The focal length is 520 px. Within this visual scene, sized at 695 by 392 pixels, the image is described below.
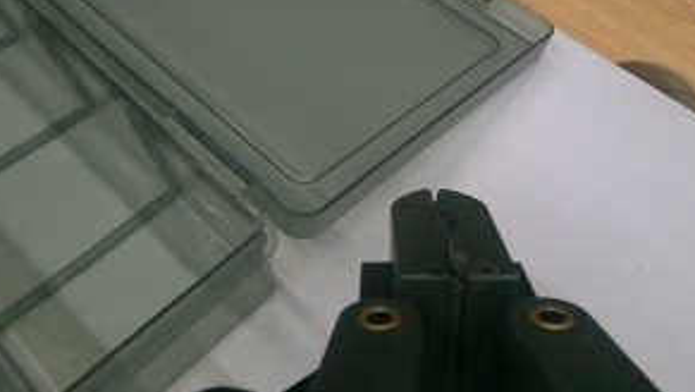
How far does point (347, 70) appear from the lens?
0.197 metres

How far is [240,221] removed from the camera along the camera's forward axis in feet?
0.540

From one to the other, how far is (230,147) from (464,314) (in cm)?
12.3

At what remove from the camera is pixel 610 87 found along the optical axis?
195 mm

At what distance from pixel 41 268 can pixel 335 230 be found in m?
0.087

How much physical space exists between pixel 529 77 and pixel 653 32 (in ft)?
0.302

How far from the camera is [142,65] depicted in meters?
0.196

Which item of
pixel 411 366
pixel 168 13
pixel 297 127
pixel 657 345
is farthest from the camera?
pixel 168 13

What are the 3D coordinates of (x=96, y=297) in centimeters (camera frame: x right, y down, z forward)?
(-7.2, 2.9, 15.5)

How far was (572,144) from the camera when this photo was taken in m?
0.182

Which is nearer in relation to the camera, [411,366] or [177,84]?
[411,366]

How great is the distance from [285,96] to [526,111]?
0.089 m

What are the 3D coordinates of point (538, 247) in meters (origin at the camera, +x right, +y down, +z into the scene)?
(0.062, 0.017, 0.163)

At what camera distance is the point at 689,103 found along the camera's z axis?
0.216 metres

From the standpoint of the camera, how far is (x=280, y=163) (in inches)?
6.95

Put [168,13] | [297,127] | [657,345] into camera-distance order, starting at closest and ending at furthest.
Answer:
1. [657,345]
2. [297,127]
3. [168,13]

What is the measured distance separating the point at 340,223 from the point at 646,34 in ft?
0.597

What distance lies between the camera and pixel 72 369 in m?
0.145

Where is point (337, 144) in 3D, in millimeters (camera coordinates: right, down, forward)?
(-3, -18, 180)

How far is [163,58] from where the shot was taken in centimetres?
19.8

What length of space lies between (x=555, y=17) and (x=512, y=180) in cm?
11.3

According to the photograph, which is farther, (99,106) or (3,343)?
(99,106)
